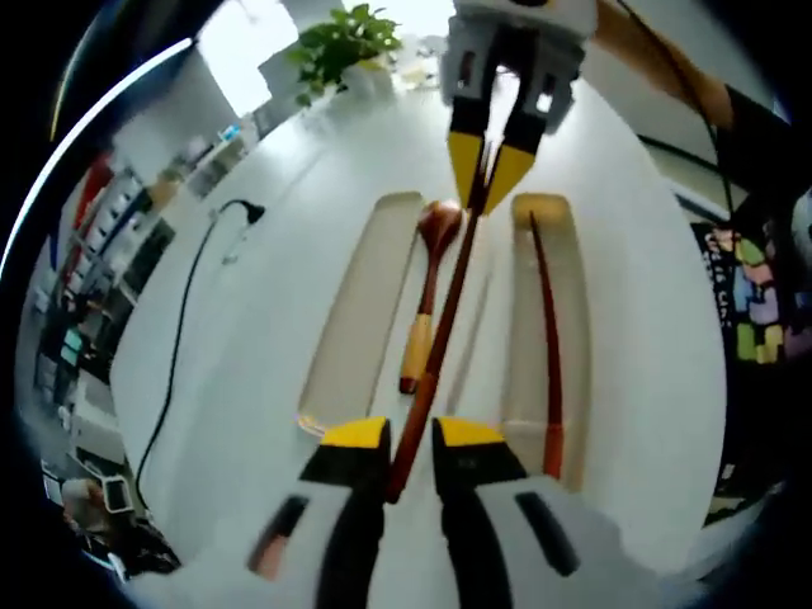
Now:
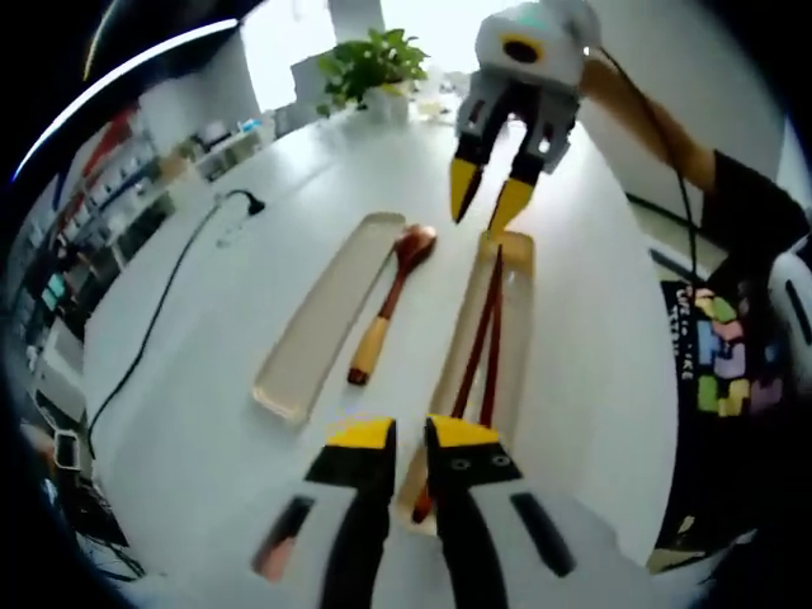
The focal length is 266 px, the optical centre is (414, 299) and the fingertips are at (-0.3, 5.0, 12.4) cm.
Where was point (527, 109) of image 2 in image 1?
[520, 59]
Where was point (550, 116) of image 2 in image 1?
[550, 66]
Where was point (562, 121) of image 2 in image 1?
[566, 71]
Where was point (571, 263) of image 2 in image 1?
[605, 219]
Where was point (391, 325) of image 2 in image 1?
[434, 320]
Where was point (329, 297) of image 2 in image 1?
[358, 299]
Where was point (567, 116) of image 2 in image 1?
[572, 65]
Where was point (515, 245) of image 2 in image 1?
[548, 209]
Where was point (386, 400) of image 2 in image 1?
[445, 406]
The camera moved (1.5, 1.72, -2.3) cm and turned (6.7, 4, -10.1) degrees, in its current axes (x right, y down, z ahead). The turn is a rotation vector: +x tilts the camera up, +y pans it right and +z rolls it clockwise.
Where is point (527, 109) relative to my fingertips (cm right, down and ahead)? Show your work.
In image 1: (520, 59)
Lens distortion: too large to triangulate
Depth ≈ 15.8 cm
Right of the camera ≈ 9.0 cm
Down from the camera ≈ -15.1 cm
From the fingertips = (right, down, depth) − fingertips = (9.0, -15.1, 15.8) − (-0.3, 5.0, 12.4) = (9.3, -20.1, 3.4) cm
Between the fingers? no
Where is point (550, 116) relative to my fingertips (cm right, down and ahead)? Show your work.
In image 1: (550, 66)
Lens distortion: too large to triangulate
Depth ≈ 14.1 cm
Right of the camera ≈ 9.9 cm
Down from the camera ≈ -13.4 cm
From the fingertips = (right, down, depth) − fingertips = (9.9, -13.4, 14.1) − (-0.3, 5.0, 12.4) = (10.2, -18.4, 1.7) cm
Between the fingers? no
